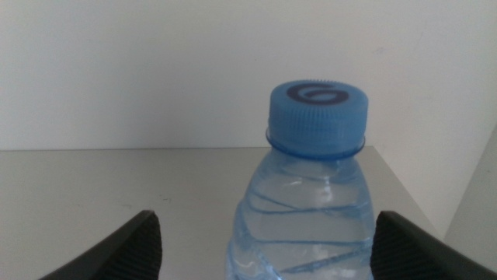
Euclidean distance to the blue cap at pixel column 318, row 108 from fingertips: 26.6 centimeters
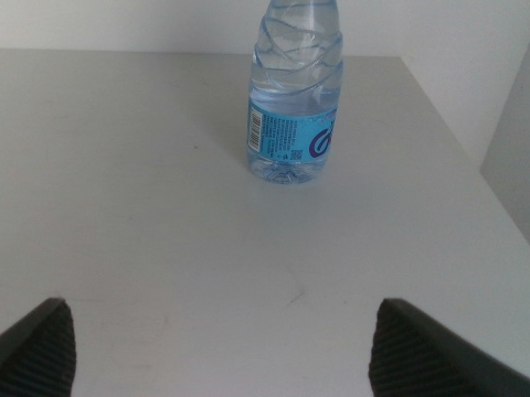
Euclidean distance to the bottle at pixel column 296, row 66 from fingertips: 25.1 centimeters
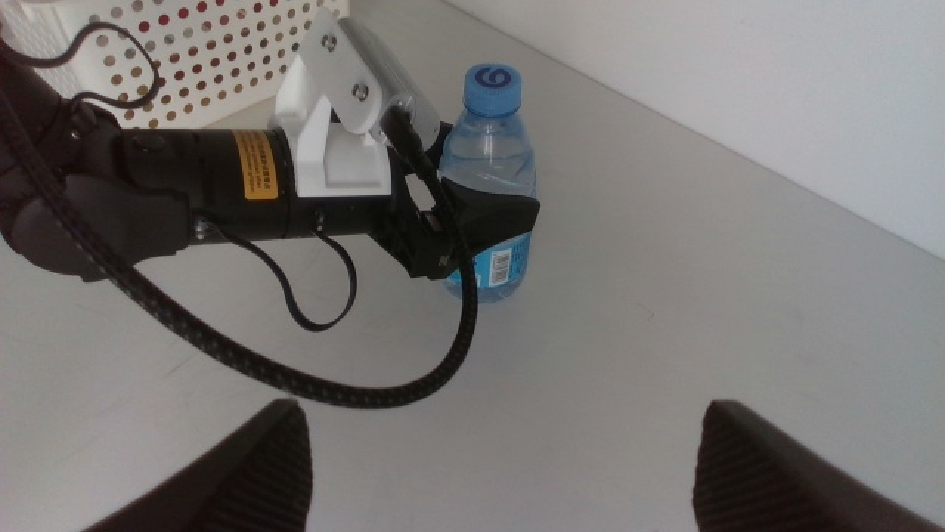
Euclidean distance to the bottle at pixel column 488, row 163 from fingertips: 28.3 centimeters
